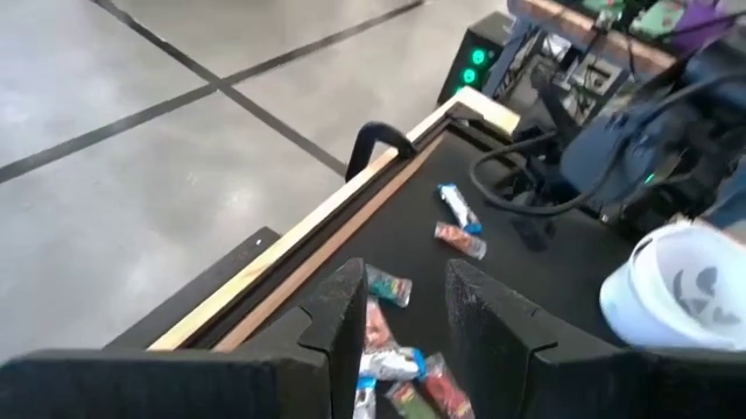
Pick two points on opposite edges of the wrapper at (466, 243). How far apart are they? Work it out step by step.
Real span ≈ 7.9 cm
Edge pixels: (436, 226), (485, 253)
Span in the image = √((485 − 436)² + (253 − 226)²) = 56 px
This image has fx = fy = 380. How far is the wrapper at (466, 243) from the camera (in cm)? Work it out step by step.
Depth = focal length × real span / span in the image = 380 × 7.9 / 56 = 53.6 cm
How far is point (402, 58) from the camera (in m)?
2.700
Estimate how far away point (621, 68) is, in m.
1.352
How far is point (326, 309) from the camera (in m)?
0.072
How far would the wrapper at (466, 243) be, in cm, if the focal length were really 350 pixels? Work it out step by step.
Depth = focal length × real span / span in the image = 350 × 7.9 / 56 = 49.4 cm
